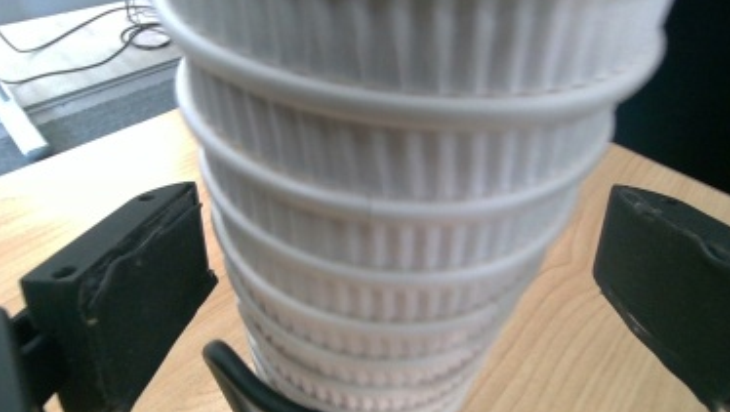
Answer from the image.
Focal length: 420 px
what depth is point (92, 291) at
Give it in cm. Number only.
6.4

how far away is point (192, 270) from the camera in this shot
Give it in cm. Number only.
8.7

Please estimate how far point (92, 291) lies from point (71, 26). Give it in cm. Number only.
234.4

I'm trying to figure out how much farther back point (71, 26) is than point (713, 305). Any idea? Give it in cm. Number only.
180.7

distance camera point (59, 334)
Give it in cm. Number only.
6.4

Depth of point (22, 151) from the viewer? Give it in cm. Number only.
125.5

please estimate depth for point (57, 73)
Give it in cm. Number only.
161.6

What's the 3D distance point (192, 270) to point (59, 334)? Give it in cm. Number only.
2.7

